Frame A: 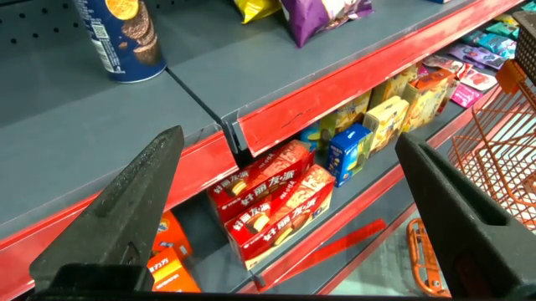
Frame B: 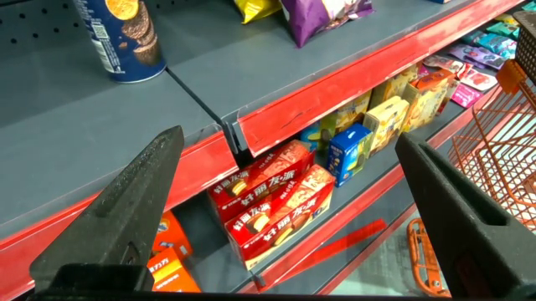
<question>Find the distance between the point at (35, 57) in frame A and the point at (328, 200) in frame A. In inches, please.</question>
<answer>Roughly 22.1 in.</answer>
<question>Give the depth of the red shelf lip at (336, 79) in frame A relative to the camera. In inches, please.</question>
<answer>Roughly 12.2 in.</answer>
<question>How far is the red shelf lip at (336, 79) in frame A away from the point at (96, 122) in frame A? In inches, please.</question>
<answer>Roughly 9.8 in.</answer>
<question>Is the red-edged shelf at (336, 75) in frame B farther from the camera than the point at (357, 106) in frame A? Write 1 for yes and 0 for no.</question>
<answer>0</answer>
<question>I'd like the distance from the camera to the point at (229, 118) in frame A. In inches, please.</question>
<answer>Roughly 10.1 in.</answer>
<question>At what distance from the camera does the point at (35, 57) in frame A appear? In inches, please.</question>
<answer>Roughly 13.9 in.</answer>
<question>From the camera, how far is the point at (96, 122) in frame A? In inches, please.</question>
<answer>Roughly 10.3 in.</answer>
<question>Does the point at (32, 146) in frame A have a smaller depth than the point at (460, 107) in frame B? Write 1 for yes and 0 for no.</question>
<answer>1</answer>
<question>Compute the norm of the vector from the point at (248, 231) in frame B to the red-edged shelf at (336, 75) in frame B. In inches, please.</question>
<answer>Roughly 12.5 in.</answer>
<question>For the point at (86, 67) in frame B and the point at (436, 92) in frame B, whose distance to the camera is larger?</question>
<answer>The point at (436, 92) in frame B.</answer>
